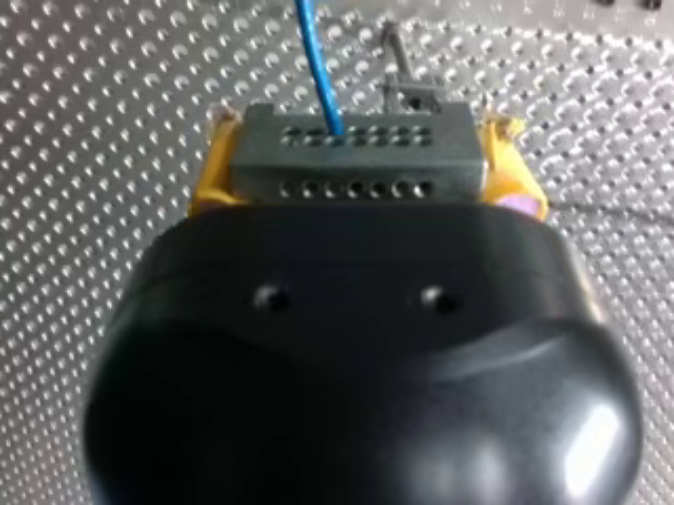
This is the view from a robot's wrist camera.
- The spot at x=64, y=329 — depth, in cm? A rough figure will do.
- Its depth is about 55 cm.
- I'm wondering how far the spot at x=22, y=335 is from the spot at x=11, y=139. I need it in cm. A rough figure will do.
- It comes to 19 cm.
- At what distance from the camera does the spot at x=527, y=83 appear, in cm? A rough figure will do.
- 43 cm, roughly.
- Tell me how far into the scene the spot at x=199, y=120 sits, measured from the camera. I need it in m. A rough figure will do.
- Maybe 0.44 m.
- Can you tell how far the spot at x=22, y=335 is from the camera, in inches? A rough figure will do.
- 22 in, roughly.
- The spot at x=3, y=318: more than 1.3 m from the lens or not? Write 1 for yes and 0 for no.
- 0
